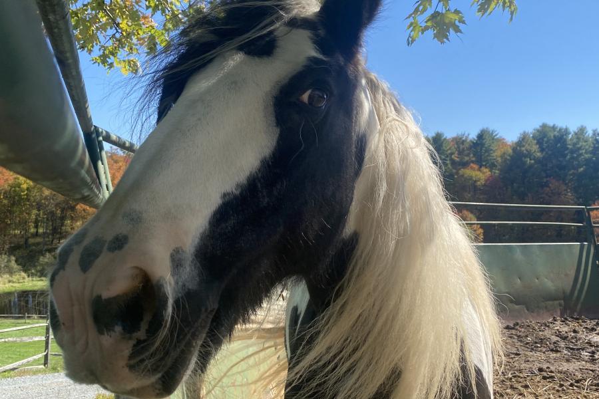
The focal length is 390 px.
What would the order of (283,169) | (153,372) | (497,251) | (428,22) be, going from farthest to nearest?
(497,251)
(428,22)
(283,169)
(153,372)

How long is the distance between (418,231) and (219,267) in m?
0.84

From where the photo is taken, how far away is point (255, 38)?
1300 mm

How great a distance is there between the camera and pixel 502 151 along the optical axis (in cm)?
4766

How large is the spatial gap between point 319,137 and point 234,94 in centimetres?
32

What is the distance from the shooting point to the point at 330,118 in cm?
134

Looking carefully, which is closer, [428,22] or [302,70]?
[302,70]

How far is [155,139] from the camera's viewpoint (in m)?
1.03

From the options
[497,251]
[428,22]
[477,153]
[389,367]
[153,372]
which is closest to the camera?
[153,372]

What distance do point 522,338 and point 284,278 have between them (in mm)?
5642

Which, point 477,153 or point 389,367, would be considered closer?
point 389,367

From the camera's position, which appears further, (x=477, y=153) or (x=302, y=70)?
(x=477, y=153)

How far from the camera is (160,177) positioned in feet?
3.06

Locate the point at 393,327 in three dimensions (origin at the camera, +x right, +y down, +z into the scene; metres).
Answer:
(0.36, 0.49, 1.48)

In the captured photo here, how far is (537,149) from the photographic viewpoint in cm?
4228

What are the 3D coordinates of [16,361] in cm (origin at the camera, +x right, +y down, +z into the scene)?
(-708, 406, 966)

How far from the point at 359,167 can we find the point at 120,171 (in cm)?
310

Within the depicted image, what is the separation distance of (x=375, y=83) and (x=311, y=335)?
116 centimetres

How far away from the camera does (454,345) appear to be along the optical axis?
1.50 meters

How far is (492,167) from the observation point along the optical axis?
152 feet

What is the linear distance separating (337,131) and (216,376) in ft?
5.35

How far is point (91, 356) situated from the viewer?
86 cm

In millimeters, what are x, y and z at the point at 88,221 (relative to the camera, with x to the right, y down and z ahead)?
(-538, 55, 984)
